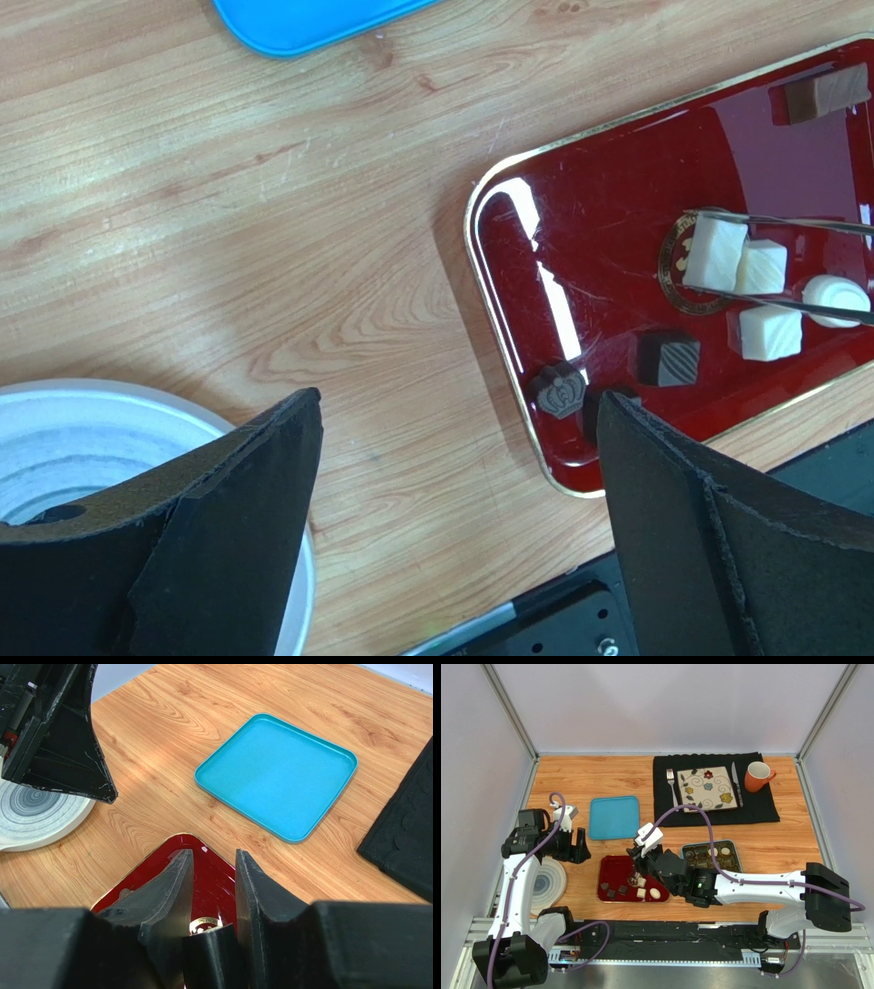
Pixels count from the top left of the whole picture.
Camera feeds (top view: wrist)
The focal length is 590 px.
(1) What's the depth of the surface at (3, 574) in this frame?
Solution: Estimated at 0.048 metres.
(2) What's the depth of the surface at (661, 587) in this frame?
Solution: Estimated at 0.098 metres.
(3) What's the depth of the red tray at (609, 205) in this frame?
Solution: Estimated at 0.278 metres.
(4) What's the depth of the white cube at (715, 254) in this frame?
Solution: Estimated at 0.280 metres.
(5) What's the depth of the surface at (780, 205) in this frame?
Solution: Estimated at 0.297 metres.
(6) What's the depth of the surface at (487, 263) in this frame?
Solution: Estimated at 0.267 metres.
